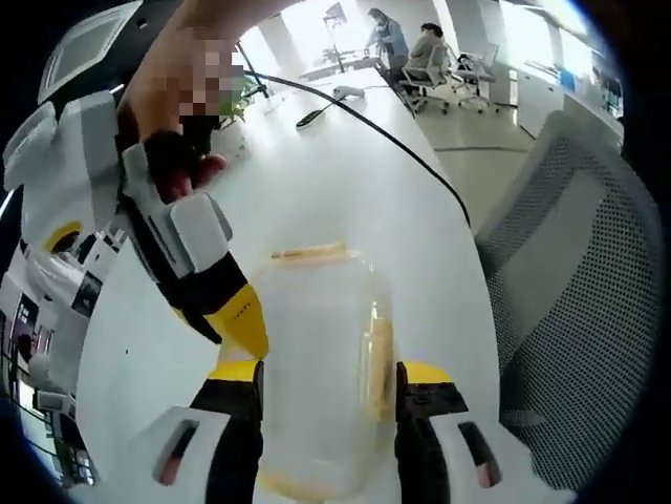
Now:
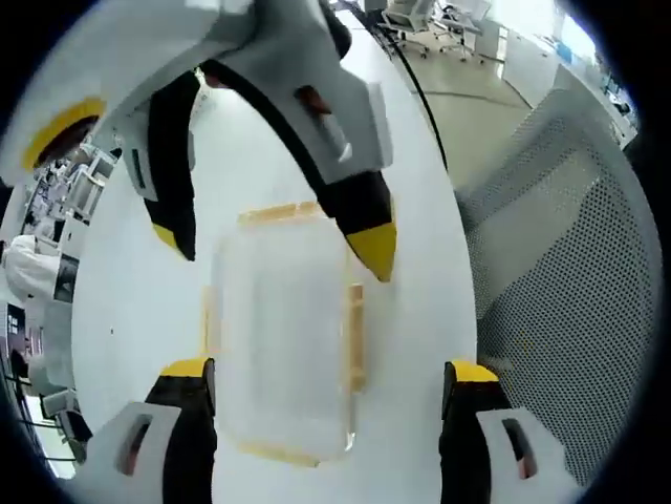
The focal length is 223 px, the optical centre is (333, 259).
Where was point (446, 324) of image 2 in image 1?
[468, 358]
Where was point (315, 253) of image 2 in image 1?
[342, 292]
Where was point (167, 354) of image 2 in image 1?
[180, 376]
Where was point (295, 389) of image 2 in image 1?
[310, 422]
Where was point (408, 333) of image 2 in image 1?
hidden
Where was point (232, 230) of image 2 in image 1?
[263, 267]
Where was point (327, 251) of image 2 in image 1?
[354, 290]
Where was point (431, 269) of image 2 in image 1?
[453, 305]
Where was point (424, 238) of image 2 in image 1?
[446, 278]
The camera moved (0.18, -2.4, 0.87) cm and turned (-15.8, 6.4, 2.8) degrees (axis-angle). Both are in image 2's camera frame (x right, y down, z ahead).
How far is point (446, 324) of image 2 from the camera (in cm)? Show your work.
Same point in image 1: (468, 358)
Lens distortion: too large to triangulate
Estimated depth ≈ 17.5 cm
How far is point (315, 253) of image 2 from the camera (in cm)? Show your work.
Same point in image 1: (342, 292)
Lens distortion: small
Without the rotation = (342, 292) rotated by (15.8, -6.4, -2.8) degrees = (317, 230)
Parallax in y = 230 − 253 = -23 px
Pixels from centre = 230 − 259 = -29 px
Depth = (focal length × move down − pixels from centre × move ahead) / parallax = (223 × (-2.4) − (-29) × 0.87) / (-23) = (-535.2 − (-25.23)) / (-23) = -509.97 / (-23) = 22.2 cm
